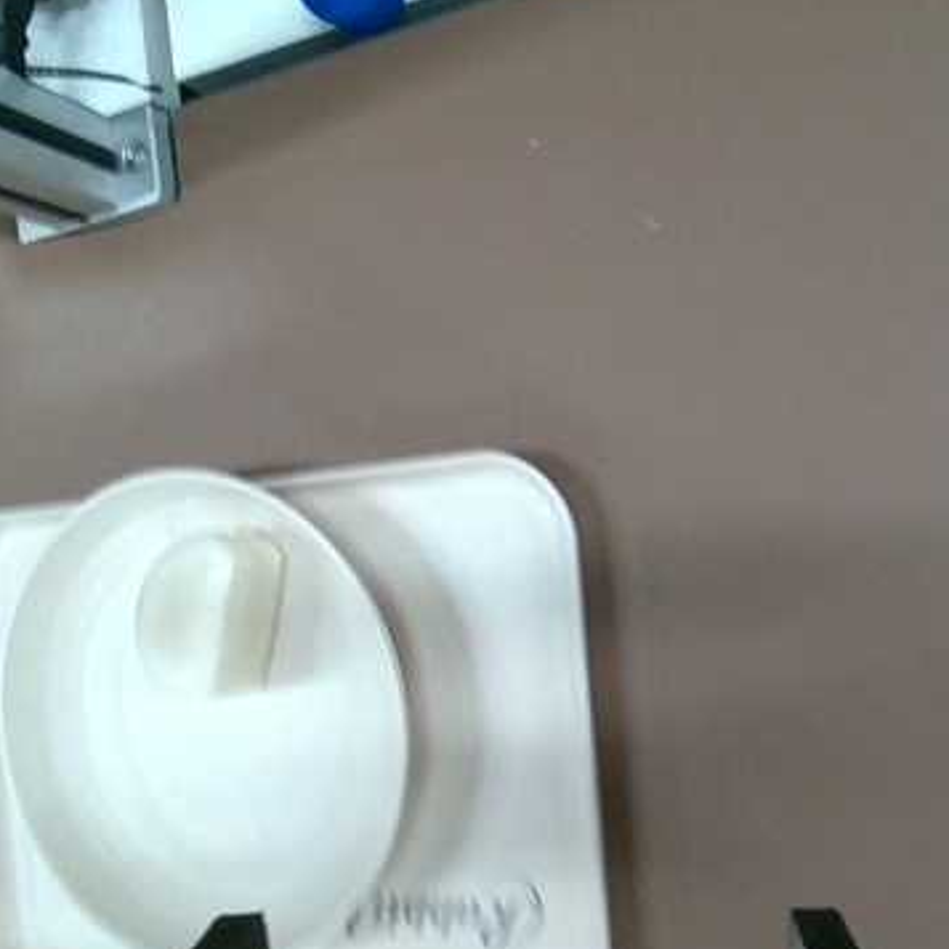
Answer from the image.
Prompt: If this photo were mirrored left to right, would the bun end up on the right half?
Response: yes

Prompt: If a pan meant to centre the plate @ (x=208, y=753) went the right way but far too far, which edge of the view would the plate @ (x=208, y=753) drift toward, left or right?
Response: right

